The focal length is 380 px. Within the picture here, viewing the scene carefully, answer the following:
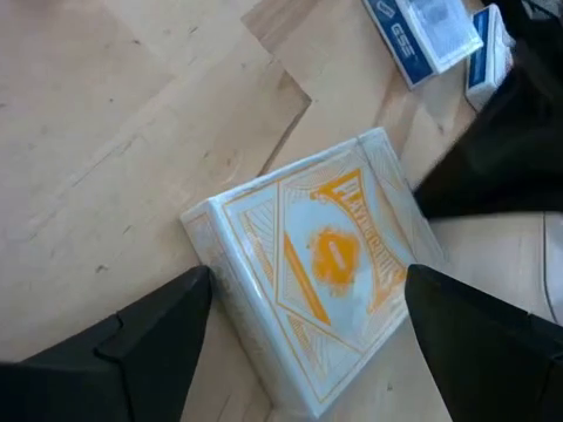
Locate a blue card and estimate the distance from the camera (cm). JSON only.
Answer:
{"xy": [431, 34], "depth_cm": 19.9}

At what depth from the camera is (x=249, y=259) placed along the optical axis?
0.314ft

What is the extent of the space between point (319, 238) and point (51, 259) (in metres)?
0.071

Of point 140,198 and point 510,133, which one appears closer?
point 140,198

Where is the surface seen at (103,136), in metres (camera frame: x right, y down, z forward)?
(-0.045, -0.019, 0.095)

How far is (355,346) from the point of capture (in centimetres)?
11.4

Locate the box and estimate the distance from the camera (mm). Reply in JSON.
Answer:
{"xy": [325, 264], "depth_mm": 114}

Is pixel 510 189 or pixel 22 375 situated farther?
pixel 510 189

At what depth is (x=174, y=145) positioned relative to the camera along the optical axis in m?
0.104

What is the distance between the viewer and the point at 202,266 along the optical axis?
0.351ft

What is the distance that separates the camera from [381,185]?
0.142 meters

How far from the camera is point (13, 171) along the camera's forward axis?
0.265 feet

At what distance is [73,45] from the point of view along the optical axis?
95 mm

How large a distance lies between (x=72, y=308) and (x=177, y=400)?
0.101ft

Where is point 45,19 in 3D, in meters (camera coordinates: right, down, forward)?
(-0.058, -0.047, 0.092)

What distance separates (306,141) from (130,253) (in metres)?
0.073

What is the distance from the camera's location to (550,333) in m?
0.067

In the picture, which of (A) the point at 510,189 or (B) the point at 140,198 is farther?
(A) the point at 510,189

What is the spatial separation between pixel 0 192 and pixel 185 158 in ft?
0.143
